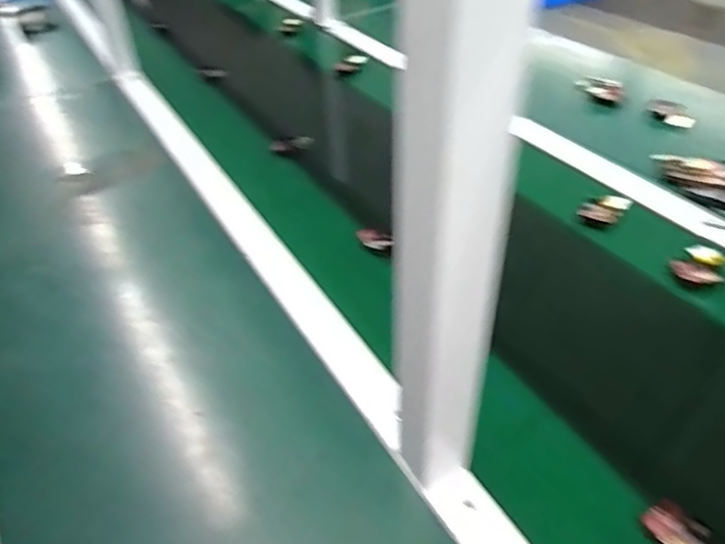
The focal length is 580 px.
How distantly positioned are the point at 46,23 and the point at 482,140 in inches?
53.34

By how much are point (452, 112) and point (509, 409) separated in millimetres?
325

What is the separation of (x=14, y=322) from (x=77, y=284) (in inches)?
3.82

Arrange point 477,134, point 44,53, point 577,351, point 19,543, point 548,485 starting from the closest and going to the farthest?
point 477,134 < point 548,485 < point 577,351 < point 19,543 < point 44,53

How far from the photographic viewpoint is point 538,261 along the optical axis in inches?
25.73

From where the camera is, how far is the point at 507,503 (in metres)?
0.482

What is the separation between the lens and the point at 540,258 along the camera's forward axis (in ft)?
2.143

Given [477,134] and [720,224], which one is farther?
[720,224]

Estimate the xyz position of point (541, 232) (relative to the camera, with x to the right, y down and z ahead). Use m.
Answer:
(0.197, -0.044, 0.650)

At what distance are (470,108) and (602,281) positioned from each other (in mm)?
451

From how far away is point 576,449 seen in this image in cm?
47.3

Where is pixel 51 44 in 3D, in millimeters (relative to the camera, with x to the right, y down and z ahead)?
(-701, -513, 1273)

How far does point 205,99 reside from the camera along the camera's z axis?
1.048 m

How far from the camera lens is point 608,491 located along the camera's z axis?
454mm

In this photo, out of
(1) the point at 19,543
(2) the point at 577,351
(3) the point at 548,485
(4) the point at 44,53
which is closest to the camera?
(3) the point at 548,485

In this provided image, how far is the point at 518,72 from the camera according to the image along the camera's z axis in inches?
10.02

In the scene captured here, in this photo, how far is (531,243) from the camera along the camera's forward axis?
65.5 cm

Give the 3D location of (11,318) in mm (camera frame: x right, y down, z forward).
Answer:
(-383, 51, 614)

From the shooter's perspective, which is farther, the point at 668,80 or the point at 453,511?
the point at 668,80

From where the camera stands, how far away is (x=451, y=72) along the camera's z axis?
232mm

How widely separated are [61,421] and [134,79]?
663mm

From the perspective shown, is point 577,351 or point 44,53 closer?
point 577,351

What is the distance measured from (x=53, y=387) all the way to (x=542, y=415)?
55.0 cm
